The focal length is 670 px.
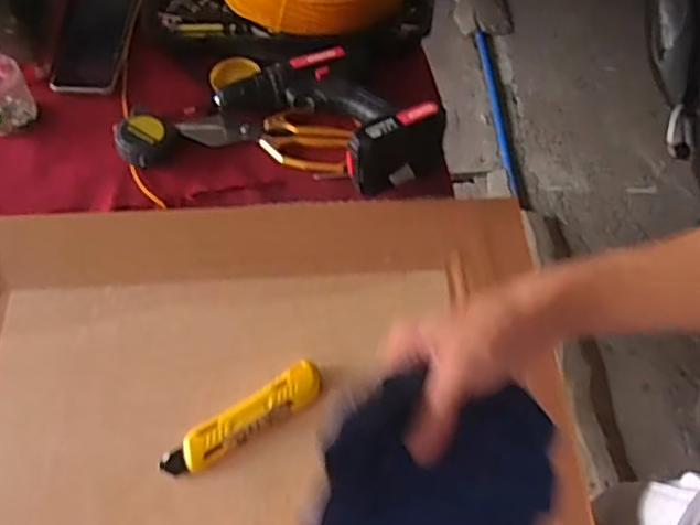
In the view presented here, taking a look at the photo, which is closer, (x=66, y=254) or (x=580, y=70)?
(x=66, y=254)

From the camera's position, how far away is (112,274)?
65.2cm

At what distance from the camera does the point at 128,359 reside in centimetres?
59.2

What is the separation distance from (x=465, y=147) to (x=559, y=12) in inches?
26.40

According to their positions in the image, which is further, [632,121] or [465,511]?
[632,121]

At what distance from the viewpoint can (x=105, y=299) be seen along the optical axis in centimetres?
63.1

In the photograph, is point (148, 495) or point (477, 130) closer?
point (148, 495)

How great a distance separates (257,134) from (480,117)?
1.17 metres

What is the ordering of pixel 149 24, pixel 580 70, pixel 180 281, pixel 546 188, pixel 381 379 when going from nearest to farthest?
pixel 381 379 < pixel 180 281 < pixel 149 24 < pixel 546 188 < pixel 580 70

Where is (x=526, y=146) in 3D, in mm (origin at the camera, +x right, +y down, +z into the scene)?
(465, -306, 1764)

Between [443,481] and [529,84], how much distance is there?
67.41 inches

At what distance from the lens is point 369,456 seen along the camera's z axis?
14.69 inches

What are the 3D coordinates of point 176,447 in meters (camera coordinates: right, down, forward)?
(-0.144, 0.153, 0.556)

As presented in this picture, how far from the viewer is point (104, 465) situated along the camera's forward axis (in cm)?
54.5

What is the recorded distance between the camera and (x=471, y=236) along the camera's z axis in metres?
0.67

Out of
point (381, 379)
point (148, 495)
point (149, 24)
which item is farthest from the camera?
point (149, 24)

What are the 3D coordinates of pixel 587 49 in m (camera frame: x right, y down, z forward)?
(0.705, -0.634, 1.991)

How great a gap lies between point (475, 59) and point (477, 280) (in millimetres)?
1472

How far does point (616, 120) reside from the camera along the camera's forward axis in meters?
1.83

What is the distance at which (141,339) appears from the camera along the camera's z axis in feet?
1.98

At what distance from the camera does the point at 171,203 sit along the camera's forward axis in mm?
729

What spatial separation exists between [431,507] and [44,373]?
1.211 ft

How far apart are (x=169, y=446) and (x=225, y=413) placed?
5.3cm
